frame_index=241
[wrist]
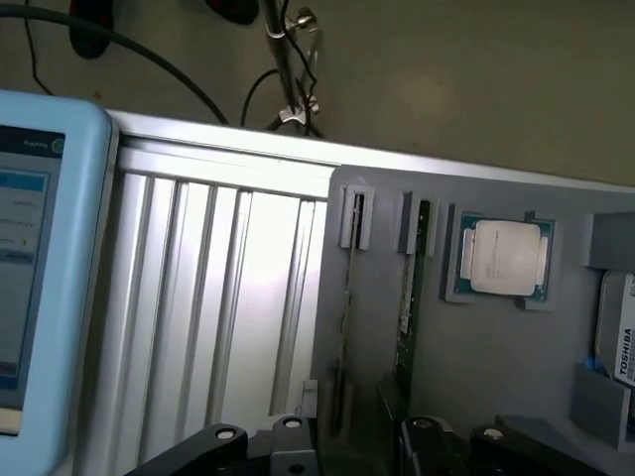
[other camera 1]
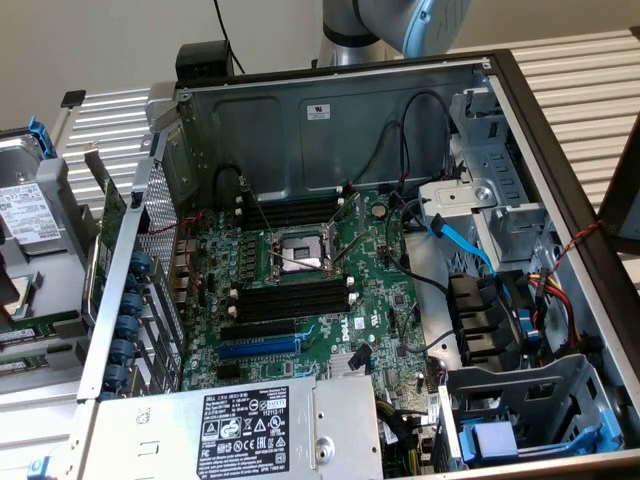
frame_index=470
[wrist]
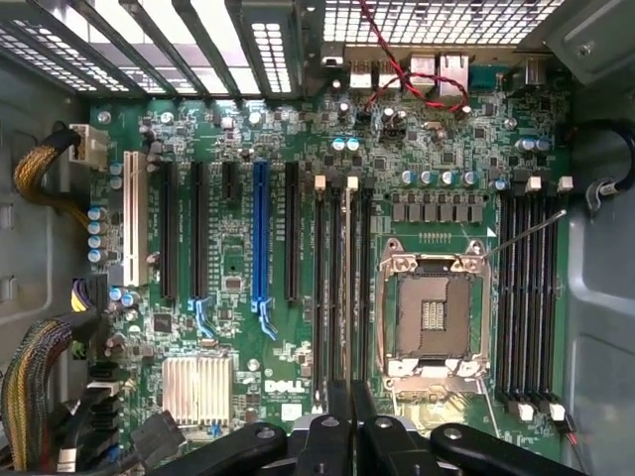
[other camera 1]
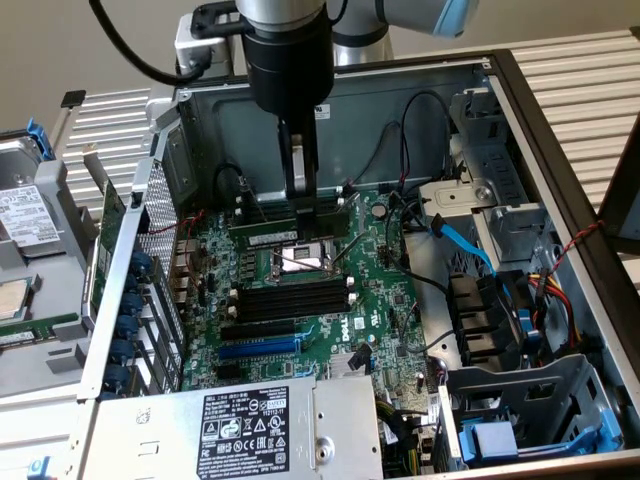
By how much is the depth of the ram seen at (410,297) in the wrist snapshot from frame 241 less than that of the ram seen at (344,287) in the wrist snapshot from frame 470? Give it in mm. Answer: 36 mm
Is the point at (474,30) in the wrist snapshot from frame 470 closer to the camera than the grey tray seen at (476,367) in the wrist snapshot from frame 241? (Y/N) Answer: Y
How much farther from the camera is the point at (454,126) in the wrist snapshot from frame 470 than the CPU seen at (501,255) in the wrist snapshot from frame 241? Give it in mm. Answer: 36 mm
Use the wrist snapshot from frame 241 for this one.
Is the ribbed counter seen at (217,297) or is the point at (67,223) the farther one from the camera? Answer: the ribbed counter seen at (217,297)
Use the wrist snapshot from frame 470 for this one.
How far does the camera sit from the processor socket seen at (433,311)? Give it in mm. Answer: 262 mm
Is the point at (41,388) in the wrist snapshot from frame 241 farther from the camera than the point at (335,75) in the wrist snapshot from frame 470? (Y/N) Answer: N
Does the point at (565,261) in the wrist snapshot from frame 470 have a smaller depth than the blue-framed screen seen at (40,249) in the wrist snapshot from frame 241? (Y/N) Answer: N
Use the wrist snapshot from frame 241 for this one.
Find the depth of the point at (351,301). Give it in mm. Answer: 236 mm
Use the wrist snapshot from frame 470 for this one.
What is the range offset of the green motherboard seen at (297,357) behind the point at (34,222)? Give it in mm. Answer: 44 mm
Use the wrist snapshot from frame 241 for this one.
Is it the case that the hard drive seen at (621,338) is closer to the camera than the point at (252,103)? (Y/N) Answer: Y
